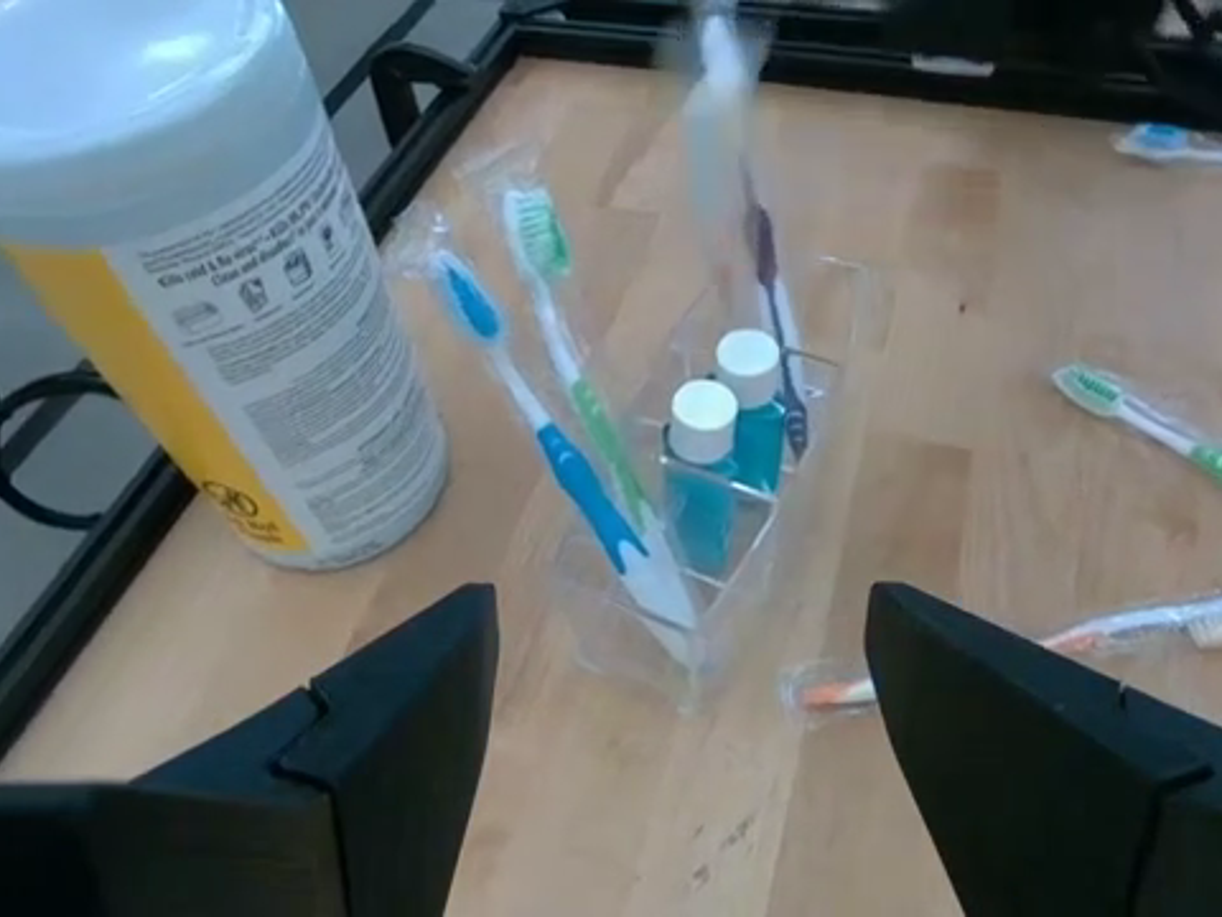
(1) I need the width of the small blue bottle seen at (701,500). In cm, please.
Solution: 2.3cm
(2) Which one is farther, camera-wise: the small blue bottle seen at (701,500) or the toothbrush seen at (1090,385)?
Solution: the toothbrush
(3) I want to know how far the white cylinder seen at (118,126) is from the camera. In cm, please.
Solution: 20.2cm
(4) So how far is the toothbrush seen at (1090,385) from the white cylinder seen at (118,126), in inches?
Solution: 15.7in
